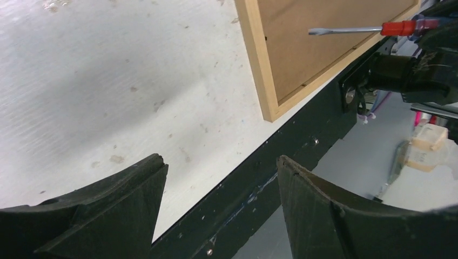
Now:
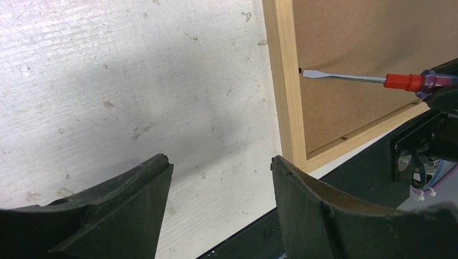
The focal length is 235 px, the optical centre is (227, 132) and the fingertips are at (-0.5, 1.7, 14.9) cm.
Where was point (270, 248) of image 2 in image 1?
[260, 176]
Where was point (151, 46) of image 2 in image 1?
[156, 39]
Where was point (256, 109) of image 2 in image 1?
[237, 74]
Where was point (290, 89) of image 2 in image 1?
[260, 55]
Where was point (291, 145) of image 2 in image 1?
[266, 97]
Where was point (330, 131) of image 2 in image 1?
[293, 81]
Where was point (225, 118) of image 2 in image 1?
[216, 84]
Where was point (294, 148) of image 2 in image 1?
[268, 99]
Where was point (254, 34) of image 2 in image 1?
[228, 15]
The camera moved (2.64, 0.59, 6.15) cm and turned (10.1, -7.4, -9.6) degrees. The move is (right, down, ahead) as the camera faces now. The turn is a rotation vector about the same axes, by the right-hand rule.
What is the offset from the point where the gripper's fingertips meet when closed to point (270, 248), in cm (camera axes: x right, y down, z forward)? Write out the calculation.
In image 1: (260, 176)
Lens distortion: small, but the parallax is too slight for a reliable depth
Depth: about 24.9 cm
Right of the camera = (x - centre x) * depth / focal length = (270 - 227) * 24.9 / 235 = 4.6 cm
Down from the camera = (y - centre y) * depth / focal length = (248 - 132) * 24.9 / 235 = 12.3 cm
From the fingertips = (right, down, depth) - fingertips = (4.6, 12.3, 24.9) - (-0.5, 1.7, 14.9) = (5.1, 10.6, 10.0) cm
Between the fingers? no
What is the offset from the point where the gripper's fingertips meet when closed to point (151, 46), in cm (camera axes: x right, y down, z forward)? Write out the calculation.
In image 1: (156, 39)
Lens distortion: small
Without the rotation = (156, 39) rotated by (-10.1, 7.4, 9.6) degrees = (203, 79)
Disparity in x = 203 - 151 = 52 px
Pixels from centre = 203 - 227 = -24 px
Depth = (focal length * move right - pixels from centre * move ahead) / disparity = (235 * 2.64 - (-24) * 6.15) / 52 = (620.4 - (-147.6)) / 52 = 768 / 52 = 14.8 cm
Right of the camera = (x - centre x) * depth / focal length = (151 - 227) * 14.8 / 235 = -4.8 cm
Down from the camera = (y - centre y) * depth / focal length = (46 - 132) * 14.8 / 235 = -5.4 cm
From the fingertips = (right, down, depth) - fingertips = (-4.8, -5.4, 14.8) - (-0.5, 1.7, 14.9) = (-4.3, -7.1, -0.1) cm
Between the fingers? no
